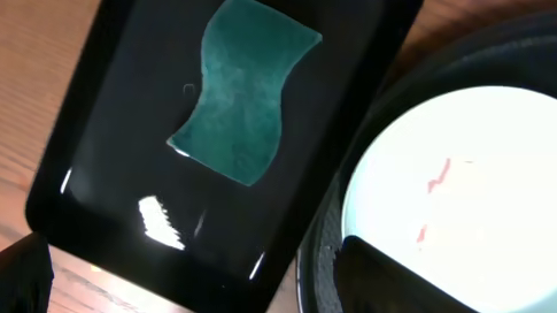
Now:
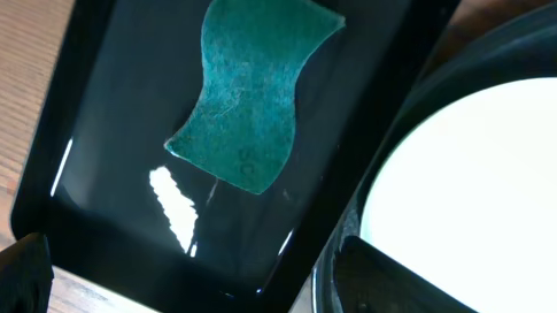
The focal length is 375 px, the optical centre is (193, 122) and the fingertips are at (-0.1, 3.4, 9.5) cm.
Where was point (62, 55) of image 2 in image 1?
[81, 64]
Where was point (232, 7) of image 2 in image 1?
[229, 23]
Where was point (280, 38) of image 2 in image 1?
[269, 50]
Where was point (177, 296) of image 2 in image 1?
[174, 282]
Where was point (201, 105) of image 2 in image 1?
[200, 106]
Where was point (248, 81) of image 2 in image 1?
[241, 85]
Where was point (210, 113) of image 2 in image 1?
[208, 113]
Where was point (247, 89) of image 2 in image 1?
[240, 92]
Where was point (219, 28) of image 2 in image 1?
[217, 40]
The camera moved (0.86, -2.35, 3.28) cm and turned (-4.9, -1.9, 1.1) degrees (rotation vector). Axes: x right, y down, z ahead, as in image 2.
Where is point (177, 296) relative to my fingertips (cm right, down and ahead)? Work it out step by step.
Same point in image 1: (174, 282)
Lens distortion: small
With the camera's turn undone = (174, 282) rotated by (4.9, 1.9, -1.1) degrees = (190, 245)
Shift in y = 245 - 296 = -51 px
Pixels from centre = 245 - 122 = 123 px
Depth = (focal length · move down - pixels from centre · move ahead) / shift = (375 · (-2.35) - 123 · 3.28) / (-51) = (-881.25 - 403.44) / (-51) = -1284.69 / (-51) = 25.2 cm
Right of the camera = (x - centre x) · depth / focal length = (177 - 193) · 25.2 / 375 = -1.1 cm
Down from the camera = (y - centre y) · depth / focal length = (296 - 122) · 25.2 / 375 = 11.7 cm
Offset = (right, down, depth) - fingertips = (-1.1, 11.7, 25.2) - (-0.1, 3.4, 9.5) = (-1.0, 8.3, 15.7) cm
Between the fingers? no
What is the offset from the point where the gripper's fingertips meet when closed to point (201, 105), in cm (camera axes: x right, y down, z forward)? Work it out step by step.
Same point in image 1: (200, 106)
Lens distortion: small
With the camera's turn undone = (200, 106) rotated by (4.9, 1.9, -1.1) degrees = (212, 73)
Shift in y = 73 - 105 = -32 px
Pixels from centre = 73 - 122 = -49 px
Depth = (focal length · move down - pixels from centre · move ahead) / shift = (375 · (-2.35) - (-49) · 3.28) / (-32) = (-881.25 - (-160.72)) / (-32) = -720.53 / (-32) = 22.5 cm
Right of the camera = (x - centre x) · depth / focal length = (201 - 193) · 22.5 / 375 = 0.5 cm
Down from the camera = (y - centre y) · depth / focal length = (105 - 122) · 22.5 / 375 = -1.0 cm
Offset = (right, down, depth) - fingertips = (0.5, -1.0, 22.5) - (-0.1, 3.4, 9.5) = (0.6, -4.4, 13.0) cm
Between the fingers? no
